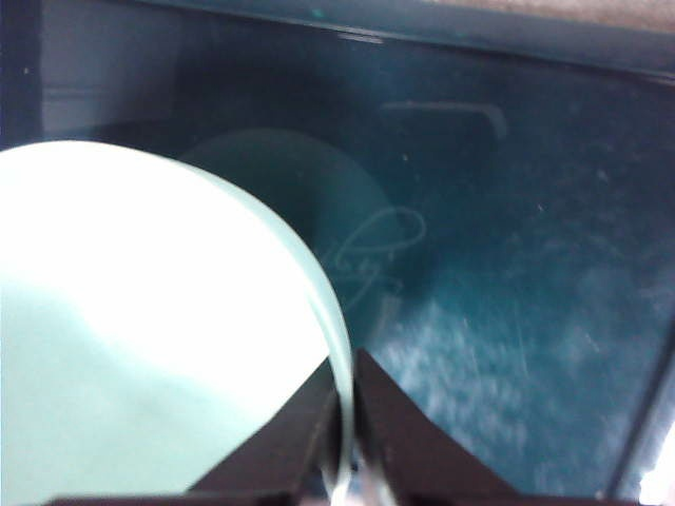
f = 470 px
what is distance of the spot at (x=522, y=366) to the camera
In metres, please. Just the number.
0.14
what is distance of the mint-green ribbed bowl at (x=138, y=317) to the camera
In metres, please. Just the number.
0.15
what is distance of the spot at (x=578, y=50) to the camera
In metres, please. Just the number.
0.12
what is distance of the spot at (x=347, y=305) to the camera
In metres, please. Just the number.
0.15
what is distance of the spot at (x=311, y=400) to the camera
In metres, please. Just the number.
0.09
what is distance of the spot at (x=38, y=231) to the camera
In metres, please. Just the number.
0.12
